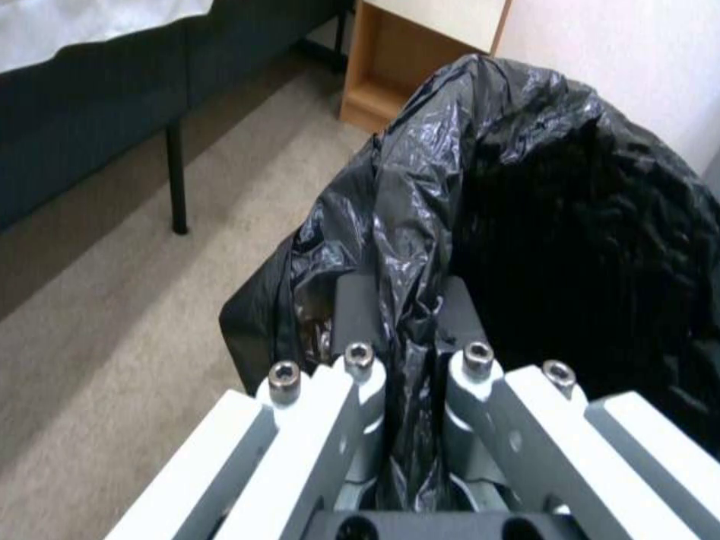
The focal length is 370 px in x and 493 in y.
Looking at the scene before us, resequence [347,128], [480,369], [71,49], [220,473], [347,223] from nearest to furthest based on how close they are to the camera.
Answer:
[220,473] < [480,369] < [347,223] < [71,49] < [347,128]

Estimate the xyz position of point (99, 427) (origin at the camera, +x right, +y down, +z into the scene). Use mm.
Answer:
(-322, 146, 454)

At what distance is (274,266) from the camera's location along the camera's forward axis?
151 mm

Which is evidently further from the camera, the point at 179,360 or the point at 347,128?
the point at 347,128

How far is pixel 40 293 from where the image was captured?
0.545 metres

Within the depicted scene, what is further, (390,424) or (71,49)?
(71,49)

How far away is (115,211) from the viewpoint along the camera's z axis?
0.689 meters

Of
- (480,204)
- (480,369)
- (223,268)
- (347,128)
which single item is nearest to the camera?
(480,369)

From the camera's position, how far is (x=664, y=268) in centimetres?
17.6

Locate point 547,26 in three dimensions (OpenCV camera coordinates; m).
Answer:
(0.640, -0.623, 1.253)

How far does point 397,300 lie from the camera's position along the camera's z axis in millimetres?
108

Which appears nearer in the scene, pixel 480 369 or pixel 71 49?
pixel 480 369

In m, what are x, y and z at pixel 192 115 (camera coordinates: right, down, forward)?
(-0.442, -0.306, 0.974)

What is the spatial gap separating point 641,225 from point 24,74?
18.84 inches

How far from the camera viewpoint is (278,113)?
3.632 ft

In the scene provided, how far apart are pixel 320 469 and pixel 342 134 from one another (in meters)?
1.107

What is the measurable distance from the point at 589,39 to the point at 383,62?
0.696 m

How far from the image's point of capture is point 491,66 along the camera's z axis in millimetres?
158

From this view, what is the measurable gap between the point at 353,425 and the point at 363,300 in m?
0.034

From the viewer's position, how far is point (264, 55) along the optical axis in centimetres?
77.8

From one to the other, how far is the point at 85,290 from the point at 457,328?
2.112 ft

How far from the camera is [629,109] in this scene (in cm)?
126.8
